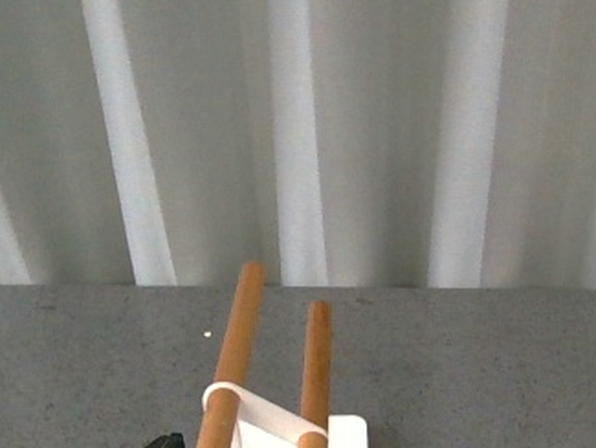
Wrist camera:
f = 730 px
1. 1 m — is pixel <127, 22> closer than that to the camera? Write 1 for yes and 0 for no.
1
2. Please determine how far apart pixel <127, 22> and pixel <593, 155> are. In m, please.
Around 0.40 m, point to point.
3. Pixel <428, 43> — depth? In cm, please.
Depth: 60 cm.
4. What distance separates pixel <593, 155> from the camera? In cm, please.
Close to 64 cm.
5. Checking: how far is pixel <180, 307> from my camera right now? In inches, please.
Its depth is about 27 in.
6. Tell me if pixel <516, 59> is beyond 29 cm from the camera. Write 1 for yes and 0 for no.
1
